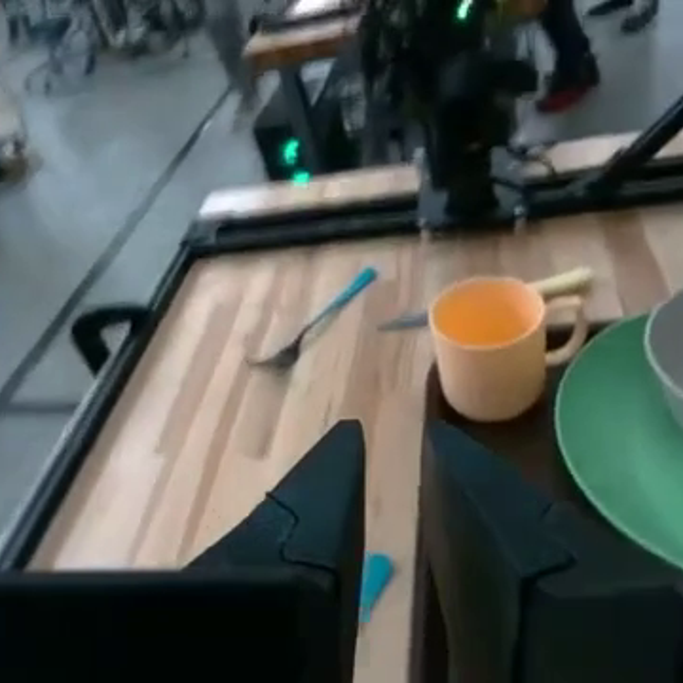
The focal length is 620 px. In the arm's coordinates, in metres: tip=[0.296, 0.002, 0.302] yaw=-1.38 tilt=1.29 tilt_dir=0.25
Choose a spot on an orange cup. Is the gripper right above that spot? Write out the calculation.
Orange cup: at (488, 312)
Spot straight below the gripper: below the picture
Gap right in the picture ≈ 0.061 m
Gap up in the picture ≈ 0.347 m
Picture right, in the arm's axes = (cos(yaw), sin(yaw)) = (cos(-1.38), sin(-1.38)) = (0.190, -0.982)
Picture up, in the arm's axes = (-sin(yaw), cos(yaw)) = (0.982, 0.190)
Move = gap right · picture right + gap up · picture up = 0.061 · (0.190, -0.982) + 0.347 · (0.982, 0.190) = (0.352, 0.006) m
New position = tip + move = (0.296, 0.002) + (0.352, 0.006) = (0.648, 0.008) m
Length of the move = √(0.352² + 0.006²) = 0.352 m
Lined up (within 0.02 m)? 0.352 ≥ 0.02, so no
